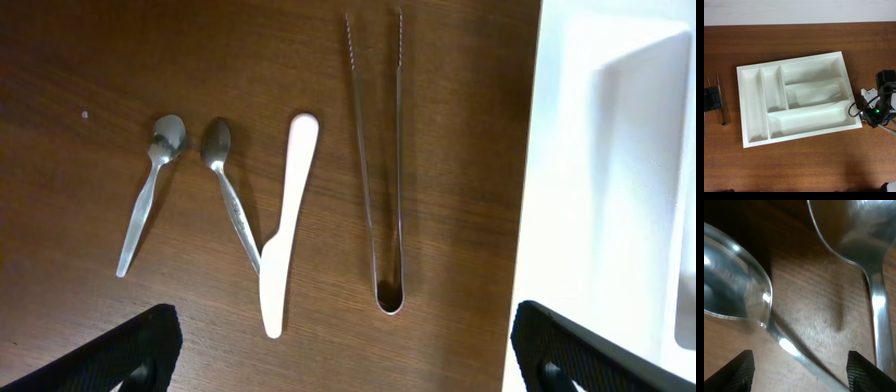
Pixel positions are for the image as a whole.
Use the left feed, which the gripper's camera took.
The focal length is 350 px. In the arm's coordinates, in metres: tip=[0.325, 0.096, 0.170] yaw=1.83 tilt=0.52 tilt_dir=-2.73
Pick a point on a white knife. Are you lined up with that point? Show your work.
White knife: at (285, 217)
Spot straight below the gripper: (367, 254)
Error right in the picture ≈ -0.064 m
Error up in the picture ≈ 0.026 m
Picture right, in the arm's axes = (cos(yaw), sin(yaw)) = (cos(1.83), sin(1.83)) = (-0.256, 0.967)
Picture up, in the arm's axes = (-sin(yaw), cos(yaw)) = (-0.967, -0.256)
Move = error right × picture right + error up × picture up = -0.064 × (-0.256, 0.967) + 0.026 × (-0.967, -0.256) = (-0.009, -0.069) m
Target = tip + move = (0.325, 0.096) + (-0.009, -0.069) = (0.316, 0.027) m
Distance to move = √((-0.009)² + (-0.069)²) = 0.070 m
Lined up (within 0.02 m)? 0.070 ≥ 0.02, so no
